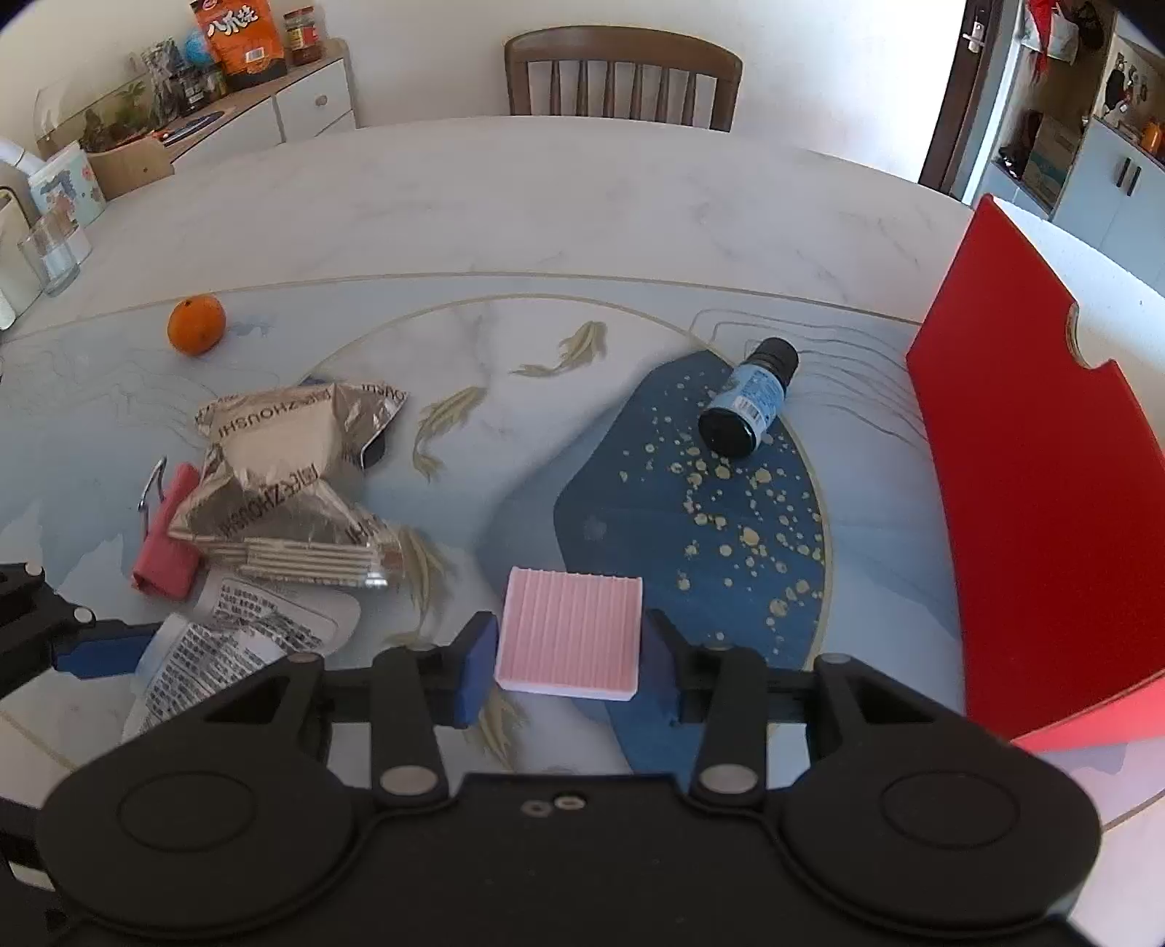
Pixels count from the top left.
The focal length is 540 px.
The span of the small blue bottle at 742,412 from edge to edge is 0.9 inches.
The ribbed pink block at 568,629 lies at a distance from the small blue bottle at 742,412 of about 4.1 inches.
Checking the ribbed pink block at 568,629 against the small blue bottle at 742,412, the farther from the camera turns out to be the small blue bottle.
